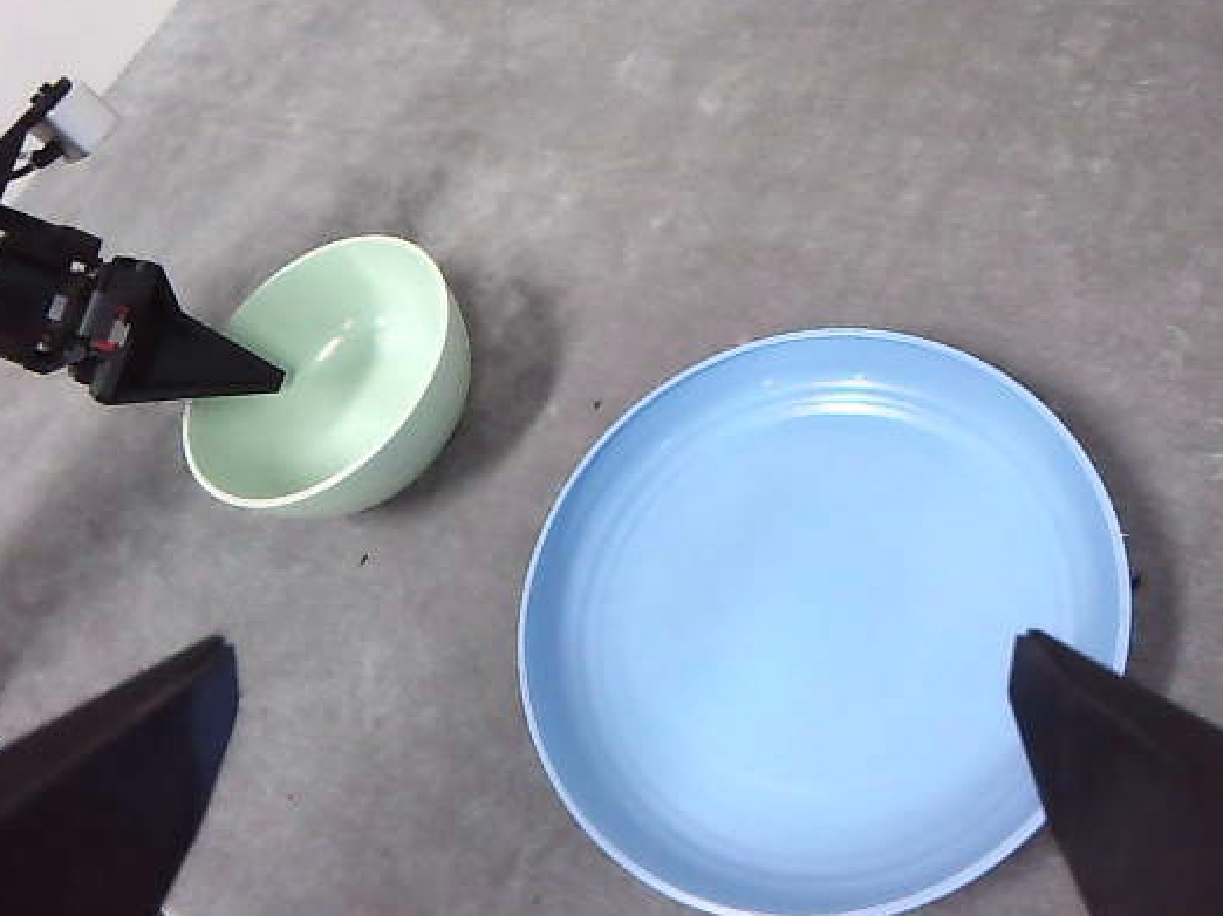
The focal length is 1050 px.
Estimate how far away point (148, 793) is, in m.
0.103
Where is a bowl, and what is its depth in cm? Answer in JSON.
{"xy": [359, 385], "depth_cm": 49.7}
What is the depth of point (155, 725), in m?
0.103
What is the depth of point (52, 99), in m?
0.405
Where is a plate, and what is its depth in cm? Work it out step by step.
Position in the image: (828, 619)
Endpoints: (670, 898), (965, 355)
Size in the image = sqrt((965 - 670)^2 + (898 - 355)^2) = 618 px
Physical size: about 19.5 cm
Distance = focal length * physical size / size in the image = 1050 * 19.5 / 618 = 33.1 cm
